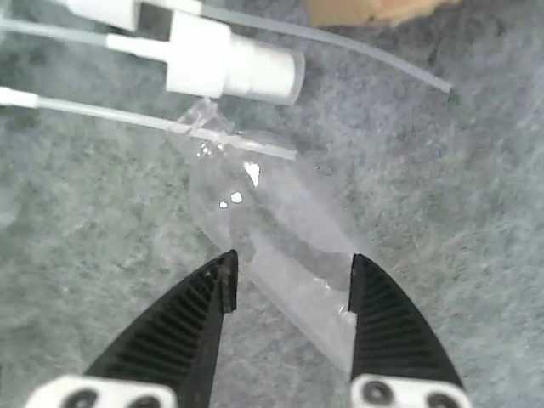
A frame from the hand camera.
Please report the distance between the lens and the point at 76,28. About 12.2 cm
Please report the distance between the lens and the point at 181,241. About 15.5 cm
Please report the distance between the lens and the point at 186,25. About 11.2 cm
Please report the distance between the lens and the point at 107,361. About 8.3 cm
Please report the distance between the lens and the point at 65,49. About 12.4 cm
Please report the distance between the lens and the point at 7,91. About 12.5 cm
